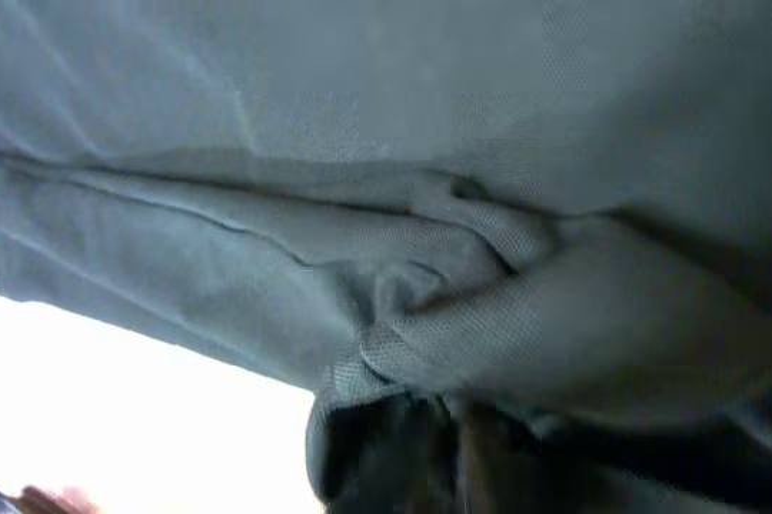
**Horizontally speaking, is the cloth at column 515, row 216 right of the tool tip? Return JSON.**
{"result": true}

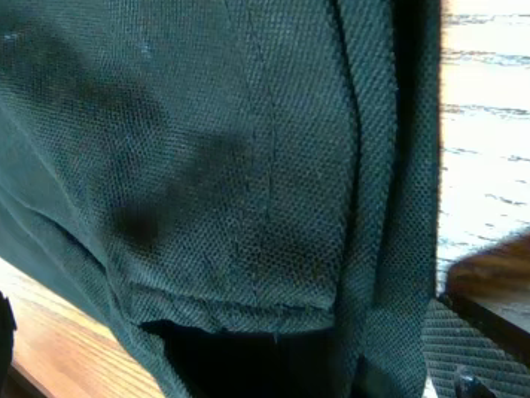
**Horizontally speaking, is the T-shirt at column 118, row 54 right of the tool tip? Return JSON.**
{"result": false}

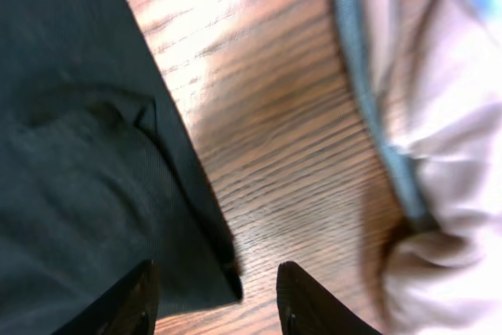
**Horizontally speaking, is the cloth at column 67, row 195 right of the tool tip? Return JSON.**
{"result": false}

